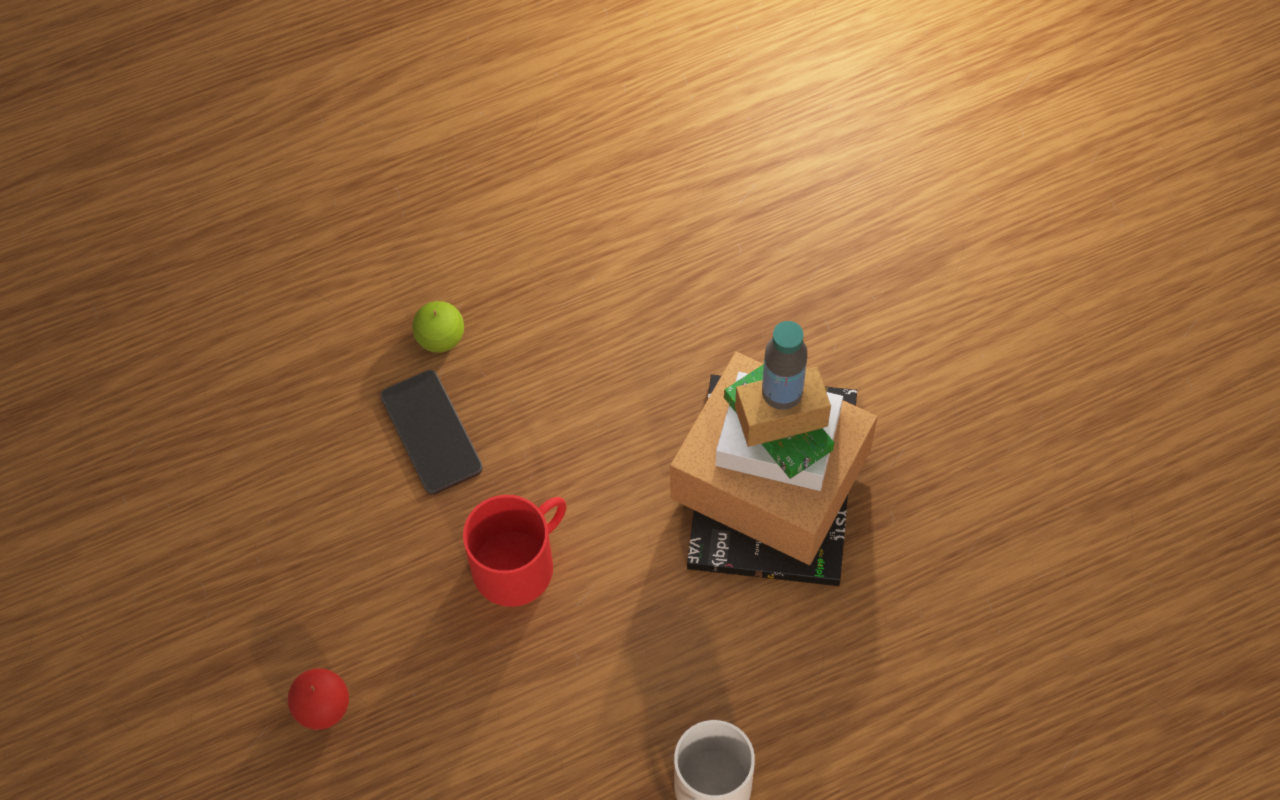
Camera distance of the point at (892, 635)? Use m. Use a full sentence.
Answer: The range from the camera to the point at (892, 635) is 2.20 m.
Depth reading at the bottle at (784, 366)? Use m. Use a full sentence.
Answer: The camera sees the bottle at (784, 366) at a depth of 1.99 m.
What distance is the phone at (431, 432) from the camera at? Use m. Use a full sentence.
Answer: The depth of the phone at (431, 432) is 2.31 m.
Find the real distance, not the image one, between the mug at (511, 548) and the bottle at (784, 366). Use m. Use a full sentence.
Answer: The straight-line distance between the mug at (511, 548) and the bottle at (784, 366) is 0.43 m.
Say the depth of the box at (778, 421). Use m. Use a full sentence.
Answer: The range from the camera to the box at (778, 421) is 2.07 m.
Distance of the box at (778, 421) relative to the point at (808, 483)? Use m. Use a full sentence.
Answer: The segment joining the point at (808, 483) and the box at (778, 421) has a length of 0.10 m.
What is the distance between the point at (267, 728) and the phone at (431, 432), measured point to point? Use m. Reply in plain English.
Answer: Straight-line distance, the point at (267, 728) to the phone at (431, 432): 0.38 m.
